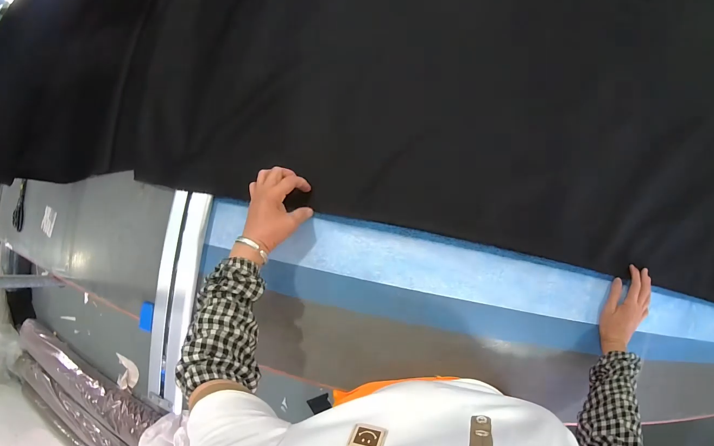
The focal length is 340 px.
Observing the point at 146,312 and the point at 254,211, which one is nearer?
the point at 254,211

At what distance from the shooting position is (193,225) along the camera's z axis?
1.847 feet

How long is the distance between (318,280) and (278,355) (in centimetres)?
15.5

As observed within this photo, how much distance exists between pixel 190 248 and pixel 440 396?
491 millimetres

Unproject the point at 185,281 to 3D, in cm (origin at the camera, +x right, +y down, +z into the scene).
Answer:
(-31.5, 10.5, 55.3)

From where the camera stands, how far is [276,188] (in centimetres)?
49.8

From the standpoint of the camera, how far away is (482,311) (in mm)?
509

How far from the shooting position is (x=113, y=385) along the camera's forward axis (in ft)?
4.206

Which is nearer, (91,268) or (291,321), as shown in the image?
(291,321)

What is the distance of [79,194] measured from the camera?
2.124ft

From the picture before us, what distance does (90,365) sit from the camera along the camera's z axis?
1419 millimetres

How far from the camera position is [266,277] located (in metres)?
0.558

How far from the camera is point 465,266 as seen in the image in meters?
0.516

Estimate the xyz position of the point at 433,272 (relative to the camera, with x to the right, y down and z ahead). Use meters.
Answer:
(0.123, 0.078, 0.524)

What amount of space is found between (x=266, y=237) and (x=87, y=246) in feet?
1.760

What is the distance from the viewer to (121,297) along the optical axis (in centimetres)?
57.8

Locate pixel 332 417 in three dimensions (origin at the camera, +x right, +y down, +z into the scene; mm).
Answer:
(-20, 177, 268)

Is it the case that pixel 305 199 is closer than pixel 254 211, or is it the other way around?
pixel 254 211

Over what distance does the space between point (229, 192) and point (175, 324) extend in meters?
0.274

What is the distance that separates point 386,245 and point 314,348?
21.2 centimetres

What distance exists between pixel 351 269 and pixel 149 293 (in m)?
0.408
